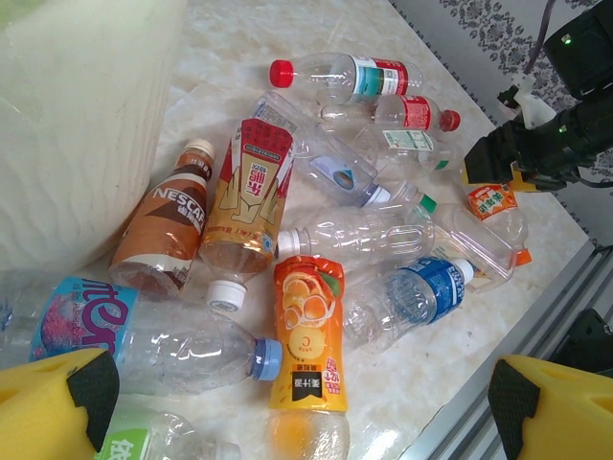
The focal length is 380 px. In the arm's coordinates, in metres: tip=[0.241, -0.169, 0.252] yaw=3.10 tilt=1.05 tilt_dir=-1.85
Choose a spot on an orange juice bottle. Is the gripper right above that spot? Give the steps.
Orange juice bottle: at (307, 424)
Where the gripper would land: (188, 425)
Gap right in the image: about 0.079 m
Gap up in the image: about 0.003 m
Image right, in the arm's axes = (cos(yaw), sin(yaw)) = (cos(3.10), sin(3.10)) = (-0.999, 0.042)
Image up, in the arm's axes = (-sin(yaw), cos(yaw)) = (-0.042, -0.999)
Move = gap right * image right + gap up * image up = 0.079 * (-0.999, 0.042) + 0.003 * (-0.042, -0.999) = (-0.079, 0.000) m
New position = tip + move = (0.241, -0.169) + (-0.079, 0.000) = (0.162, -0.169) m
Length of the move = sqrt((-0.079)^2 + 0.000^2) = 0.079 m
Lined up (within 0.02 m)? 0.079 >= 0.02, so no
